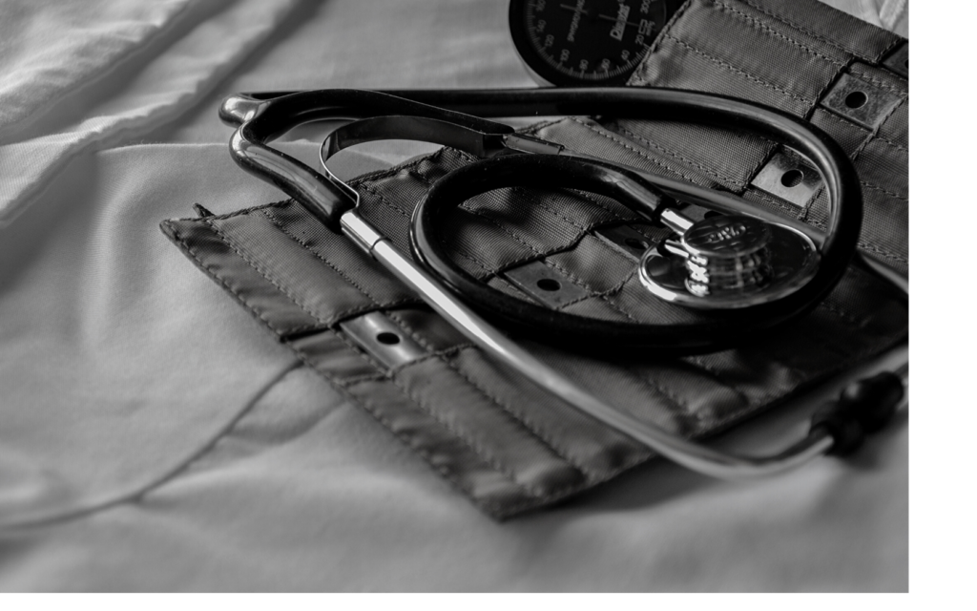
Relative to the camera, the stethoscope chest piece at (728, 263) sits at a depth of 38 cm.
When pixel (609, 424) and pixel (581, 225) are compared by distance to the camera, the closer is pixel (609, 424).
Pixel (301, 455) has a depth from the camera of 38 cm.
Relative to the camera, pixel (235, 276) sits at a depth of 42 cm.
